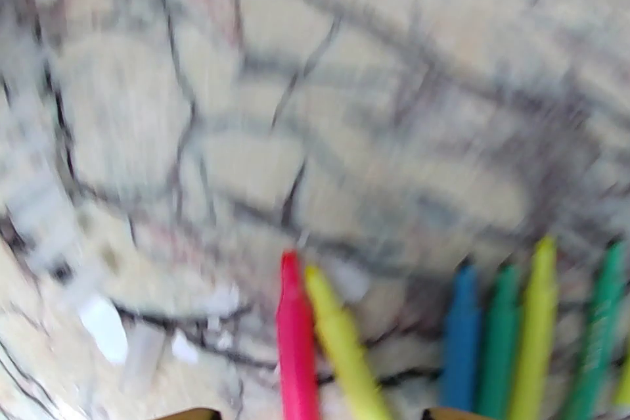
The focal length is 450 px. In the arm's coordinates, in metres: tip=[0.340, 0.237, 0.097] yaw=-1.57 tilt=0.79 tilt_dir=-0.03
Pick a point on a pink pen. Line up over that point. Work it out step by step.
Pink pen: pixel (297, 364)
Where the gripper would land: (323, 359)
Error right in the picture ≈ -0.011 m
Error up in the picture ≈ -0.002 m
Picture right, in the arm's axes = (cos(yaw), sin(yaw)) = (cos(-1.57), sin(-1.57)) = (0.001, -1.000)
Picture up, in the arm's axes = (-sin(yaw), cos(yaw)) = (1.000, 0.001)
Move = error right · picture right + error up · picture up = -0.011 · (0.001, -1.000) + (-0.002) · (1.000, 0.001) = (-0.002, 0.011) m
Goal = tip + move = (0.340, 0.237) + (-0.002, 0.011) = (0.338, 0.248) m
Distance to move = √((-0.002)² + 0.011²) = 0.011 m
Already lined up (within 0.02 m)? 0.011 < 0.02, so yes
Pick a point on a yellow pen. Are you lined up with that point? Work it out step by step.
Yellow pen: pixel (357, 371)
Where the gripper would land: (323, 359)
Error right in the picture ≈ 0.014 m
Error up in the picture ≈ -0.005 m
Picture right, in the arm's axes = (cos(yaw), sin(yaw)) = (cos(-1.57), sin(-1.57)) = (0.001, -1.000)
Picture up, in the arm's axes = (-sin(yaw), cos(yaw)) = (1.000, 0.001)
Move = error right · picture right + error up · picture up = 0.014 · (0.001, -1.000) + (-0.005) · (1.000, 0.001) = (-0.005, -0.014) m
Goal = tip + move = (0.340, 0.237) + (-0.005, -0.014) = (0.335, 0.223) m
Distance to move = √((-0.005)² + (-0.014)²) = 0.015 m
Lined up (within 0.02 m)? 0.015 < 0.02, so yes
